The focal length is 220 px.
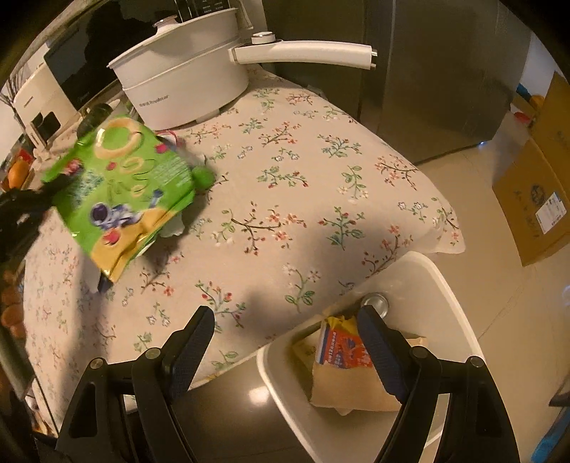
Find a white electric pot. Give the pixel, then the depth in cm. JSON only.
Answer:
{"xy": [185, 82], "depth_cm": 22.0}

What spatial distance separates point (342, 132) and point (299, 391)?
35.0 cm

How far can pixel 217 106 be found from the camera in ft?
0.936

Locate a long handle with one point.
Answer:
(306, 53)

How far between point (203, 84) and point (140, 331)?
33.3cm

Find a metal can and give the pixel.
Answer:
(375, 303)

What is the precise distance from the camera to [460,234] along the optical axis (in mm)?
210

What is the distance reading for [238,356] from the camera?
0.161m

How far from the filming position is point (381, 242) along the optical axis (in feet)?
0.588

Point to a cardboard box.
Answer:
[537, 199]

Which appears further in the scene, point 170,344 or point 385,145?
point 385,145

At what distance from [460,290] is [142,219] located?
65.7cm

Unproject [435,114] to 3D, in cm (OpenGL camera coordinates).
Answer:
(37.3, 34.1, -37.3)

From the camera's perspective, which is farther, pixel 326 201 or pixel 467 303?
pixel 467 303

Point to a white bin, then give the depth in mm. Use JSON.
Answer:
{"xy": [450, 296], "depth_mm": 197}

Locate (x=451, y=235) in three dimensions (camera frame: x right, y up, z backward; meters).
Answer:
(0.199, 0.018, -0.210)

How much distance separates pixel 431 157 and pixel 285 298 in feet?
2.506

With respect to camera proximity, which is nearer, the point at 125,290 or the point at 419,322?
the point at 125,290

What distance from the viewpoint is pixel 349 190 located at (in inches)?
8.12

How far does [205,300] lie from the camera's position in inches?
6.99

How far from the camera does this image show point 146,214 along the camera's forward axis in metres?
0.164

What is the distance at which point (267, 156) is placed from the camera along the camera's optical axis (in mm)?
240
